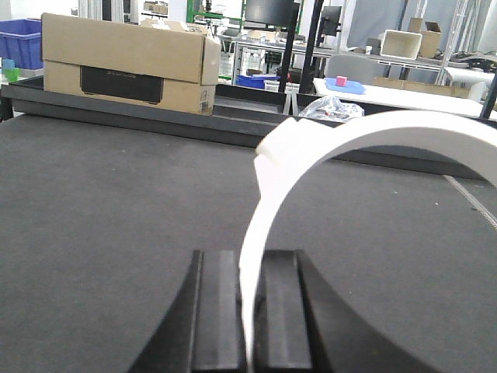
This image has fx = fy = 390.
**Question:** Is the cardboard box seen at (166,69) closer to the image's right edge than to its left edge?
**Answer:** No.

**Question:** To spot the blue bin seen at (19,50) near the beginning of an edge-to-edge sweep of the photo, should the sweep begin at the right or left edge?
**Answer:** Left.

